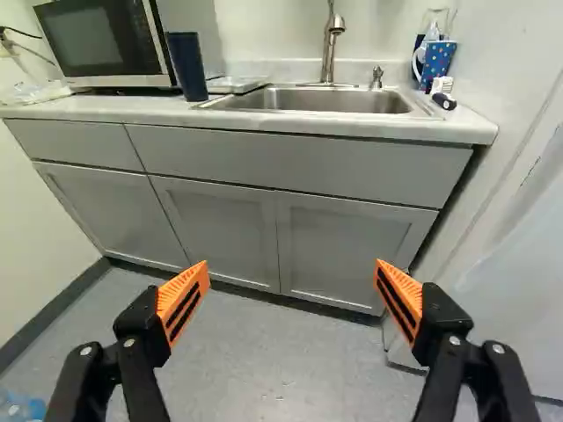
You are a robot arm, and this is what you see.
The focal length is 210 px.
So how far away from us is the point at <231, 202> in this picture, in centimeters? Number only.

69.7

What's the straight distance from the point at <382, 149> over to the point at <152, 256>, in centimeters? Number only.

112.7

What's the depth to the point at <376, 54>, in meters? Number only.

0.839

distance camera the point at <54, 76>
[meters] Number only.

0.836

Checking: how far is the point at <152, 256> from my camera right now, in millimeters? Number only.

1058

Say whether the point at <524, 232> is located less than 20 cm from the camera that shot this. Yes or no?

No

